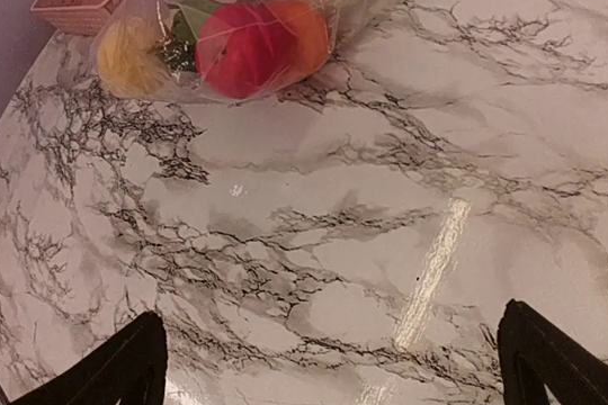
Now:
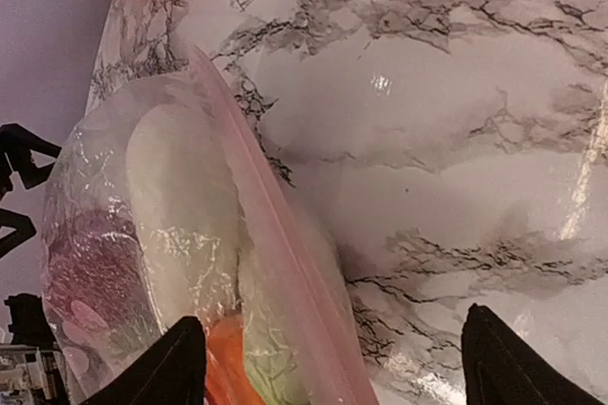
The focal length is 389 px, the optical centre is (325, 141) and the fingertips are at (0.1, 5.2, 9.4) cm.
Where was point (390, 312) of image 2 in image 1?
[269, 259]
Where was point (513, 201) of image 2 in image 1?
[349, 189]
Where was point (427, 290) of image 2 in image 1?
[295, 242]
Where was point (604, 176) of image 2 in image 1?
[400, 176]
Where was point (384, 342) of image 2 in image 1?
[263, 281]
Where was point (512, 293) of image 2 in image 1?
[348, 239]
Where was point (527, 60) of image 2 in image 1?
[364, 120]
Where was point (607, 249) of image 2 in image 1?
[401, 212]
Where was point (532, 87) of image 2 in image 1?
[365, 133]
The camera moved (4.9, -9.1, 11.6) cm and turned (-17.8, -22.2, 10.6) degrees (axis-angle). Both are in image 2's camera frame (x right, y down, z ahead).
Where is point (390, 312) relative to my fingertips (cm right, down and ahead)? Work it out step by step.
Match in image 1: (269, 259)
Lens distortion: significant, but it mostly cancels in the depth
Corrected for the turn = (269, 259) rotated by (17.8, 22.2, -10.6) degrees = (433, 129)
Shift in y = 129 - 312 = -183 px
Pixels from centre = 129 - 141 = -12 px
Depth = (focal length × move down - pixels from centre × move ahead) / shift = (389 × (-9.1) - (-12) × 11.6) / (-183) = (-3539.9 - (-139.2)) / (-183) = -3400.7 / (-183) = 18.6 cm
Right of the camera ≈ 3.3 cm
Down from the camera ≈ 8.9 cm
From the fingertips = (right, down, depth) - fingertips = (3.3, 8.9, 18.6) - (0.1, 5.2, 9.4) = (3.2, 3.7, 9.2) cm
If I closed now, would that point be between the fingertips? no
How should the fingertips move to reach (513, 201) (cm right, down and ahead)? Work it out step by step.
Match in image 1: (349, 189)
Lens distortion: significant, but it mostly cancels in the depth
Corrected for the turn = (349, 189) rotated by (17.8, 22.2, -10.6) degrees = (512, 43)
Shift in y = 43 - 201 = -158 px
Pixels from centre = 43 - 141 = -98 px
Depth = (focal length × move down - pixels from centre × move ahead) / shift = (389 × (-9.1) - (-98) × 11.6) / (-158) = (-3539.9 - (-1136.8)) / (-158) = -2403.1 / (-158) = 15.2 cm
Right of the camera ≈ 8.1 cm
Down from the camera ≈ 2.6 cm
From the fingertips = (right, down, depth) - fingertips = (8.1, 2.6, 15.2) - (0.1, 5.2, 9.4) = (8.0, -2.6, 5.8) cm
If I closed now, would that point be between the fingertips? no
